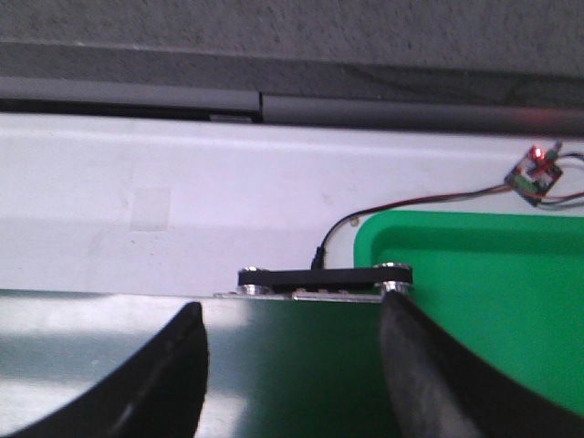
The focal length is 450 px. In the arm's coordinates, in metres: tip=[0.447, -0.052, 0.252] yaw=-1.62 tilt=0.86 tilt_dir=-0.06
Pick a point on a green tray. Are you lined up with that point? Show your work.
Green tray: at (499, 277)
Where the gripper would land if it went straight down: (294, 398)
Gap right in the picture ≈ 0.167 m
Gap up in the picture ≈ 0.092 m
Picture right, in the arm's axes = (cos(yaw), sin(yaw)) = (cos(-1.62), sin(-1.62)) = (-0.049, -0.999)
Picture up, in the arm's axes = (-sin(yaw), cos(yaw)) = (0.999, -0.049)
Move = gap right × picture right + gap up × picture up = 0.167 × (-0.049, -0.999) + 0.092 × (0.999, -0.049) = (0.084, -0.171) m
Goal = tip + move = (0.447, -0.052) + (0.084, -0.171) = (0.531, -0.223) m
Distance to move = √(0.084² + (-0.171)²) = 0.191 m
Lined up (within 0.02 m)? 0.191 ≥ 0.02, so no
